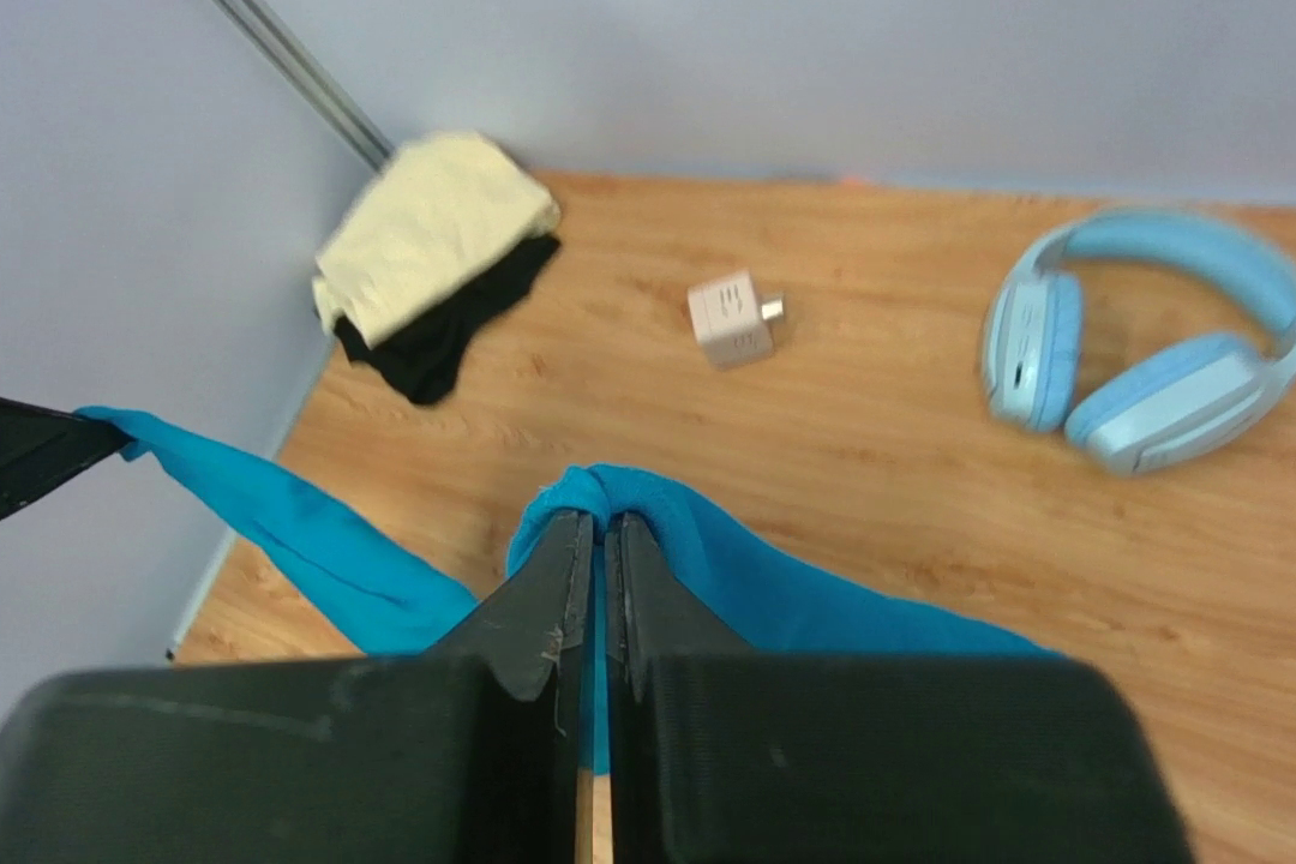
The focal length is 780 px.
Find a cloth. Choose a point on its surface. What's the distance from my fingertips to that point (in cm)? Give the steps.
Where the fingertips would meet: at (602, 519), depth ≈ 14.9 cm
Cloth: at (453, 205), depth ≈ 87.5 cm
Forward = object depth - fingertip depth = 87.5 - 14.9 = 72.6 cm
Right of the fingertips ≈ -17.2 cm
Down from the fingertips ≈ -27.1 cm
Distance = sqrt(forward^2 + right^2 + down^2) = sqrt(72.6^2 + (-17.2)^2 + (-27.1)^2) = 79.4 cm
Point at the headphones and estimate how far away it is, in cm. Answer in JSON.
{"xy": [1177, 406], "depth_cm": 46.2}
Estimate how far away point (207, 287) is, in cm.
84.6
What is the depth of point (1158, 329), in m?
0.56
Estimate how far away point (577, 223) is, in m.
0.85
